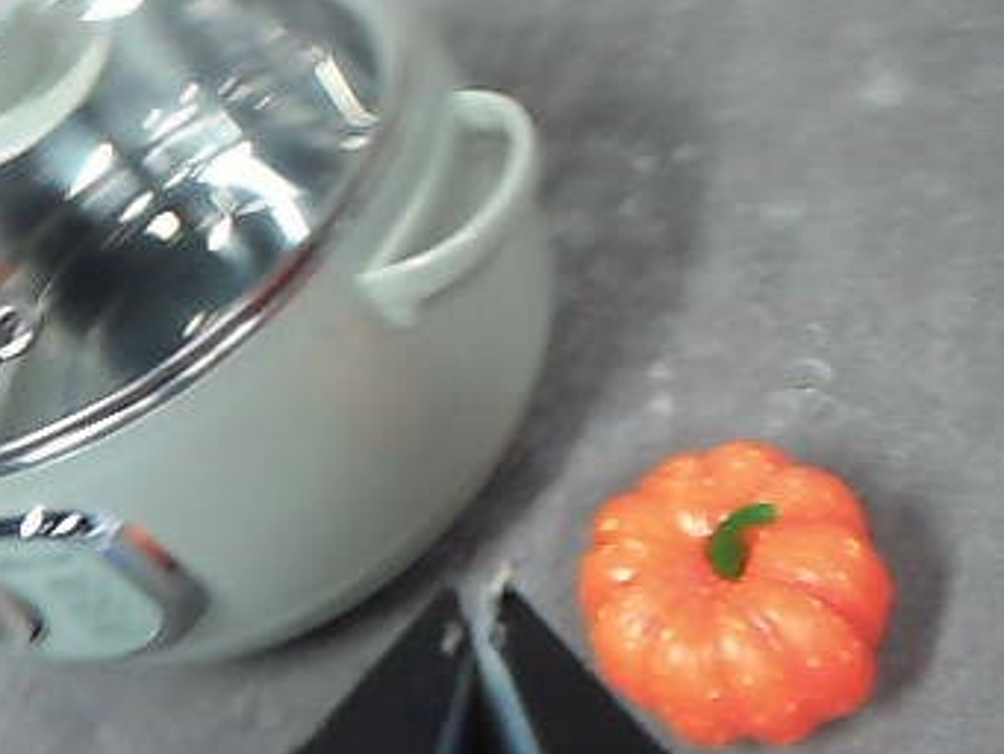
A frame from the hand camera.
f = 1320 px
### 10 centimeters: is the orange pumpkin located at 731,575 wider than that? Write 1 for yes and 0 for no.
0

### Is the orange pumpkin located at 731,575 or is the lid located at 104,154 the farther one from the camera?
The lid.

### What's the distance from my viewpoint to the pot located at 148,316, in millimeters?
540 millimeters.

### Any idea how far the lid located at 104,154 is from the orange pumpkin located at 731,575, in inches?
12.0 inches.

